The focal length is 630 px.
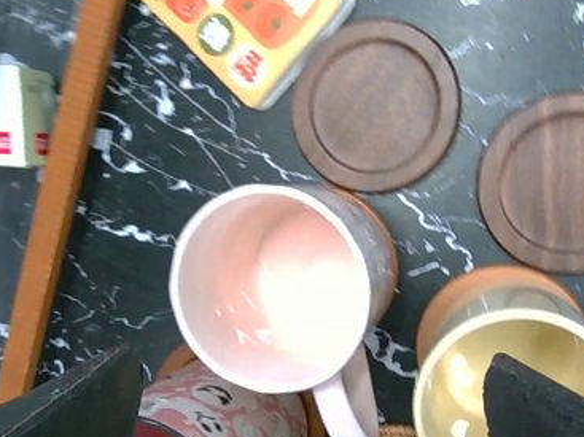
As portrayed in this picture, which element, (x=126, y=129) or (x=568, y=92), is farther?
(x=126, y=129)

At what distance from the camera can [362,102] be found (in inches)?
13.18

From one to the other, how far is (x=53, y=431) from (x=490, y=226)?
0.260 metres

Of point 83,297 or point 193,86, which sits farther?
point 83,297

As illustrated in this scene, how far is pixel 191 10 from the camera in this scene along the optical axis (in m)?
0.356

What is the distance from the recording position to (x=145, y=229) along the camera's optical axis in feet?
1.251

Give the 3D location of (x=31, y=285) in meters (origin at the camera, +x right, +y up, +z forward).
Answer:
(-0.157, -0.041, 0.378)

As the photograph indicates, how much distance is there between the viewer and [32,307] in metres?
0.378

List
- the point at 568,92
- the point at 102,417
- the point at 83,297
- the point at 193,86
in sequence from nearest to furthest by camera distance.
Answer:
the point at 102,417 < the point at 568,92 < the point at 193,86 < the point at 83,297

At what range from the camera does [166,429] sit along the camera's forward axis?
0.792 feet

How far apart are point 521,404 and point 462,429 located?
15.0 cm

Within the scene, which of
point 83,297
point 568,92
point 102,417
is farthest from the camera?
point 83,297

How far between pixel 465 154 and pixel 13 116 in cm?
24.6

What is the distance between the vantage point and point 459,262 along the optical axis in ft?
1.081

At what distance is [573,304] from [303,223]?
0.146m

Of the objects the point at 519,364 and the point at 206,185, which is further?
the point at 206,185

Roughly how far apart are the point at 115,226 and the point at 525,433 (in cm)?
31.6

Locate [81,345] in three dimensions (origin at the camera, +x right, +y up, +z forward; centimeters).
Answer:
(-13.5, -8.2, 39.8)

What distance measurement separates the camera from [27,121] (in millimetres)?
359

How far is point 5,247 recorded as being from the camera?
1.345 ft

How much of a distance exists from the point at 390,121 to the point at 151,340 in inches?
7.64

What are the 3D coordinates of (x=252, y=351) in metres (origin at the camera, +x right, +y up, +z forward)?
(-0.019, -0.062, 0.288)

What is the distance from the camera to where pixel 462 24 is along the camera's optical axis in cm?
32.5
